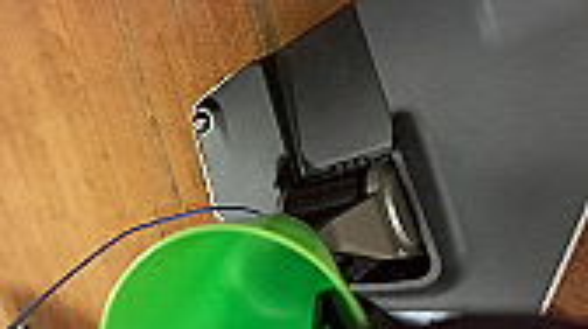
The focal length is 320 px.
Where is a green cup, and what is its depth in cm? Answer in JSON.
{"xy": [229, 285], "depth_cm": 17.3}
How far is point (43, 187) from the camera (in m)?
1.957
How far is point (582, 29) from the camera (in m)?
0.319
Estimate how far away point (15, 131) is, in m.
2.013
